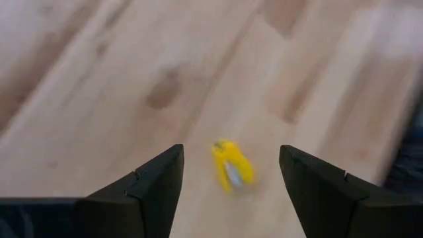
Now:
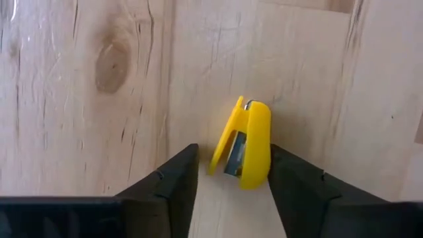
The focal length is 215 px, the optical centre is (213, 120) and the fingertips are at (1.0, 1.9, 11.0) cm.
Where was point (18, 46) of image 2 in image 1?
[105, 49]
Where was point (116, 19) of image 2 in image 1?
[182, 69]
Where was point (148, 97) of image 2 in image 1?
[178, 121]
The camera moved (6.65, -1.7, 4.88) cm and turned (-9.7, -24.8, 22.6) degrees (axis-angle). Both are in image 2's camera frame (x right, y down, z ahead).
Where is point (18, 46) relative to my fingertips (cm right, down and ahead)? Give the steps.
Same point in image 1: (105, 49)
Lens distortion: small
With the camera's turn undone = (105, 49) rotated by (9.7, 24.8, -22.6) degrees = (178, 46)
Shift in x = 178 - 18 = 160 px
Pixels from centre = 178 - 213 = -35 px
Depth = (focal length · move right - pixels from centre · move ahead) / shift = (215 · 6.65 - (-35) · 4.88) / 160 = (1429.75 - (-170.8)) / 160 = 1600.55 / 160 = 10.0 cm
Right of the camera = (x - centre x) · depth / focal length = (18 - 213) · 10.0 / 215 = -9.1 cm
Down from the camera = (y - centre y) · depth / focal length = (46 - 120) · 10.0 / 215 = -3.4 cm
From the fingertips = (right, down, depth) - fingertips = (-9.1, -3.4, 10.0) - (1.0, 1.9, 11.0) = (-10.1, -5.3, -1.0) cm
Would closing now pinch that exact spot? no
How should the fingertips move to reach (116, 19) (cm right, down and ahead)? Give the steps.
Same point in image 1: (182, 69)
Lens distortion: small
With the camera's turn undone = (182, 69) rotated by (9.7, 24.8, -22.6) degrees = (249, 26)
Shift in x = 249 - 116 = 133 px
Pixels from centre = 249 - 213 = 36 px
Depth = (focal length · move right - pixels from centre · move ahead) / shift = (215 · 6.65 - 36 · 4.88) / 133 = (1429.75 - 175.68) / 133 = 1254.07 / 133 = 9.4 cm
Right of the camera = (x - centre x) · depth / focal length = (116 - 213) · 9.4 / 215 = -4.2 cm
Down from the camera = (y - centre y) · depth / focal length = (19 - 120) · 9.4 / 215 = -4.4 cm
From the fingertips = (right, down, depth) - fingertips = (-4.2, -4.4, 9.4) - (1.0, 1.9, 11.0) = (-5.2, -6.3, -1.6) cm
Would closing now pinch that exact spot? no
